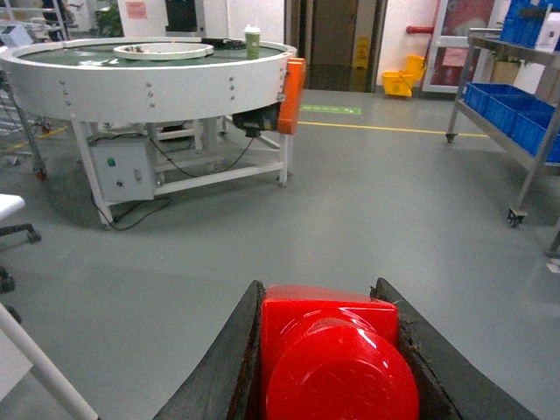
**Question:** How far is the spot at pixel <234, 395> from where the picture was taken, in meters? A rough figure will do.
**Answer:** 0.06m

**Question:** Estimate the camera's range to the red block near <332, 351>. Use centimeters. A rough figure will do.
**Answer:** 6cm

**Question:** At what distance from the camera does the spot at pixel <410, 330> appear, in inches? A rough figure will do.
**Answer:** 3in

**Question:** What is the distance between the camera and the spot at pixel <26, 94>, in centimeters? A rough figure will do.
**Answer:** 167cm

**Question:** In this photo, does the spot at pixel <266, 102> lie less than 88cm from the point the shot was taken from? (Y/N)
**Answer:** N

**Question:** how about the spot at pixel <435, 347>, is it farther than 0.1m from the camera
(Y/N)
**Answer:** N

